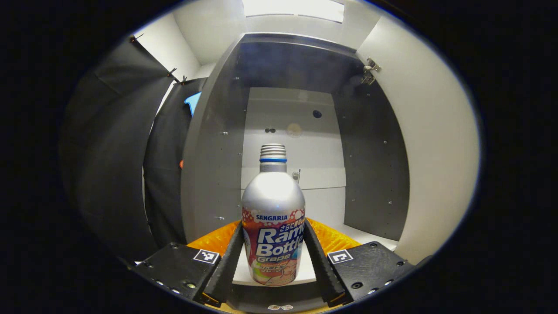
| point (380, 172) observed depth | 261 mm |
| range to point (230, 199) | 267 mm |
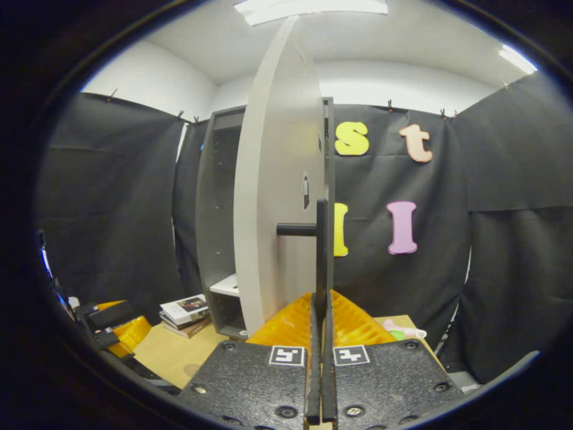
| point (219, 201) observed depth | 529 mm |
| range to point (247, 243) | 114 mm |
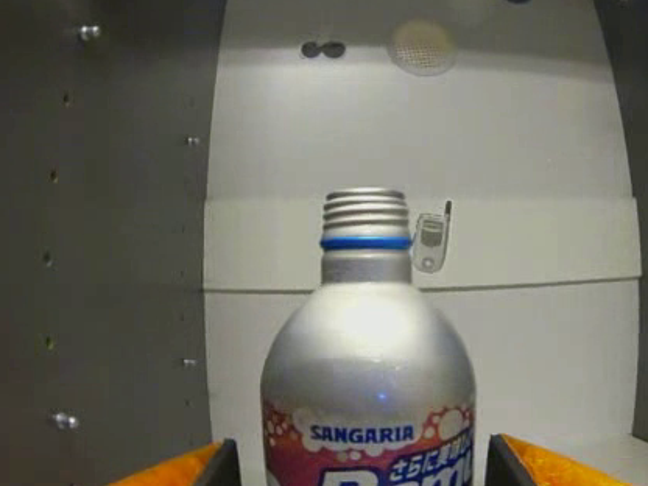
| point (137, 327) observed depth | 225 mm |
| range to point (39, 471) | 132 mm |
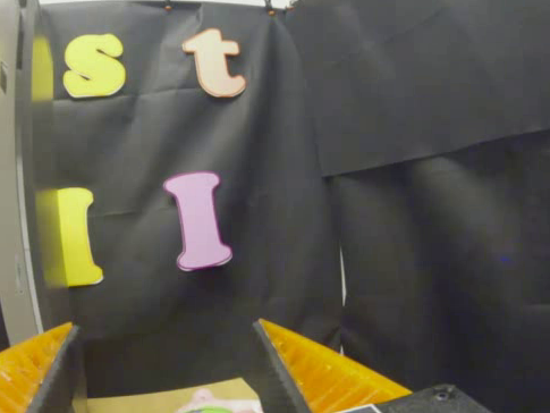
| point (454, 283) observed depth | 929 mm |
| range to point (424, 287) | 1021 mm |
